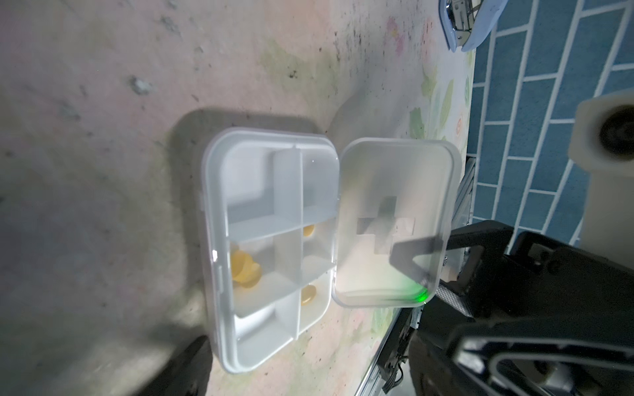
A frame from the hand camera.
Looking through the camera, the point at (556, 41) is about 30.1 centimeters away.
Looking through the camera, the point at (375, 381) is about 26.9 centimeters away.
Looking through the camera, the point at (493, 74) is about 35.8 centimeters away.
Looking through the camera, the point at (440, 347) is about 27.3 centimeters away.
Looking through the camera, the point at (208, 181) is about 7.3 centimeters away.
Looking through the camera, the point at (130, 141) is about 6.3 centimeters away.
